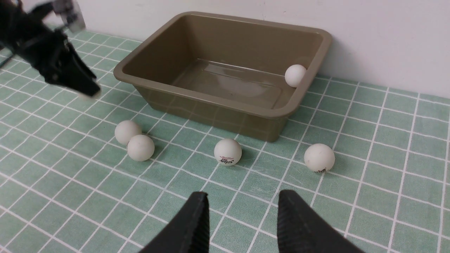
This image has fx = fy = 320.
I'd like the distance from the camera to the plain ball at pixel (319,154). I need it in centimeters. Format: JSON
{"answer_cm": 42.4}

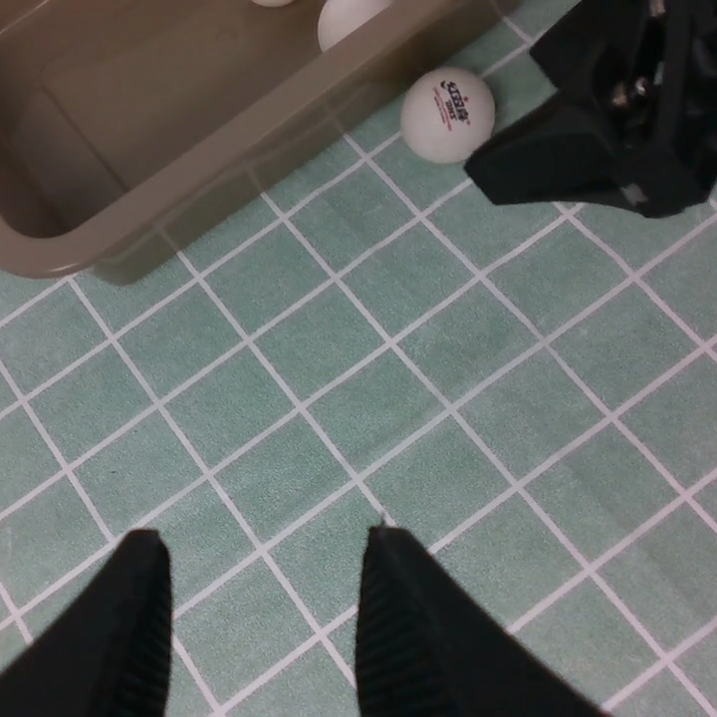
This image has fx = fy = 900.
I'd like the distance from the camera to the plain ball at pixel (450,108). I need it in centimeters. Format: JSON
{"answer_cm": 39.2}

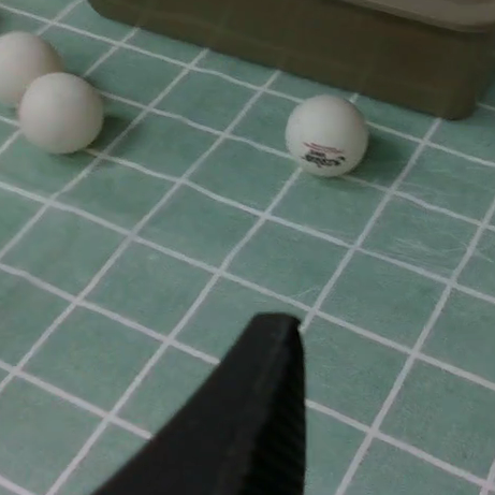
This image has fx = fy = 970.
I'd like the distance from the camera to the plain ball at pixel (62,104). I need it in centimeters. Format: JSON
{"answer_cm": 48.0}

